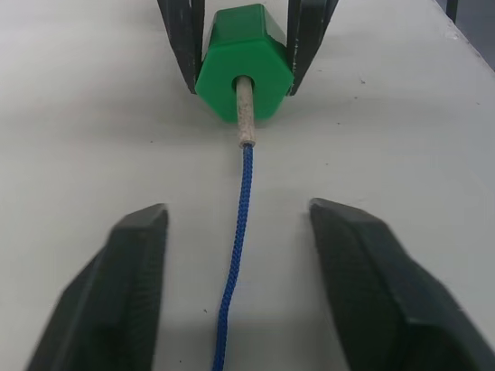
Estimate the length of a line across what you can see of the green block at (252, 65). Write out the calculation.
Physical size ~ 2.6 cm
Edges: (207, 53), (292, 76)
Apparent size = sqrt((292 - 207)**2 + (76 - 53)**2) = 88 px
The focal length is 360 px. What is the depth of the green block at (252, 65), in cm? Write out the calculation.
Distance = focal length * physical size / apparent size = 360 * 2.6 / 88 = 10.6 cm
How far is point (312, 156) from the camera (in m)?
0.113
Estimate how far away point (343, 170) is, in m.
0.109
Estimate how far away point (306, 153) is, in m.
0.114
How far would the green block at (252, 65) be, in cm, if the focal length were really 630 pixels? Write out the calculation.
Distance = focal length * physical size / apparent size = 630 * 2.6 / 88 = 18.6 cm
